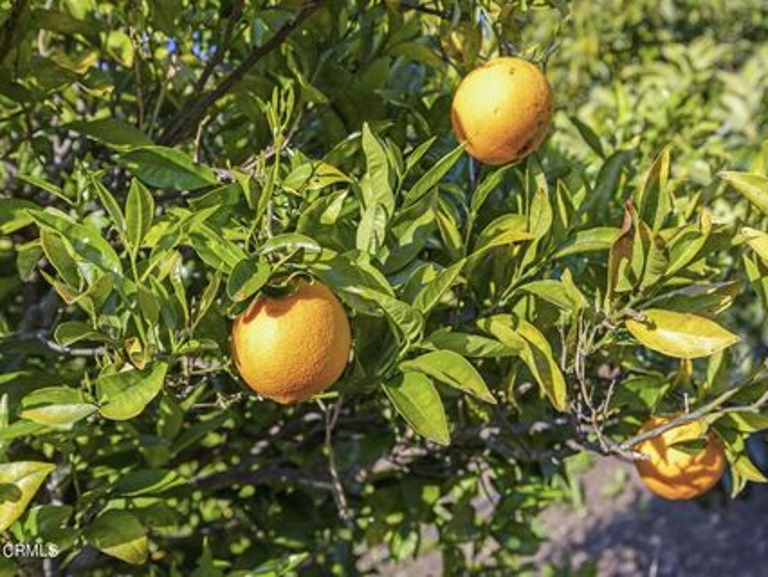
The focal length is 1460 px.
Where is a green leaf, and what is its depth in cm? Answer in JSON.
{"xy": [680, 334], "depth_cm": 89.8}
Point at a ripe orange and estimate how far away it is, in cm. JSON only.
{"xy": [292, 343], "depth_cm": 84.1}
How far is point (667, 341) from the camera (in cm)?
89.7
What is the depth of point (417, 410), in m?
0.879
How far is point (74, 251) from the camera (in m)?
0.872
